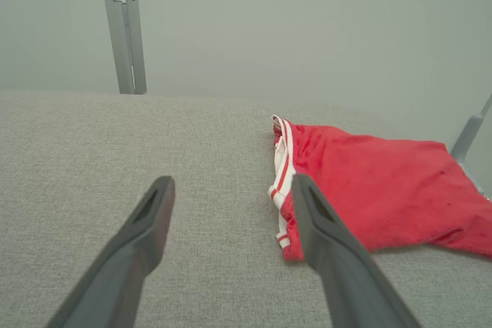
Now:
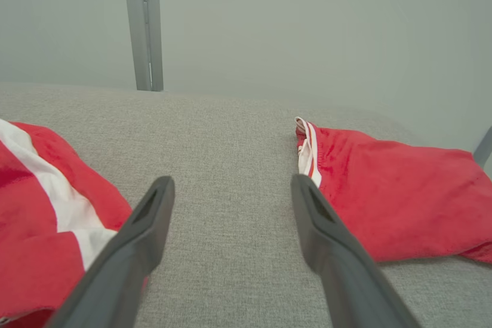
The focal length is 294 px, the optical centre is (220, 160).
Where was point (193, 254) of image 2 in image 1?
[169, 253]
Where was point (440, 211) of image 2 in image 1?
[410, 201]
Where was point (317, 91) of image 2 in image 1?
[299, 88]
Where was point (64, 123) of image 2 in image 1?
[42, 129]
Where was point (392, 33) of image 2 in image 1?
[369, 29]
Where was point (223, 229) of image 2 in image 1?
[199, 227]
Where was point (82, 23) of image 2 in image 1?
[60, 28]
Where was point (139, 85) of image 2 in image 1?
[122, 89]
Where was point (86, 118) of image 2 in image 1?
[64, 123]
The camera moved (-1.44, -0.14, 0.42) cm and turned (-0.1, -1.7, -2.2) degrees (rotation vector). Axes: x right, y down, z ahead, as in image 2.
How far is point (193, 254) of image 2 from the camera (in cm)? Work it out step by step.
Same point in image 1: (169, 253)
Lens distortion: small
With the camera's turn undone = (169, 253) rotated by (0.1, 1.7, 2.2) degrees = (174, 250)
Shift in x = 174 - 193 = -19 px
Pixels from centre = 174 - 220 = -46 px
Depth = (focal length * move right - pixels from centre * move ahead) / shift = (294 * (-1.44) - (-46) * 0.42) / (-19) = (-423.36 - (-19.32)) / (-19) = -404.04 / (-19) = 21.3 cm
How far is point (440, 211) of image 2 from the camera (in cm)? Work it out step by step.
Same point in image 1: (410, 201)
Lens distortion: too large to triangulate
Depth ~ 24.0 cm
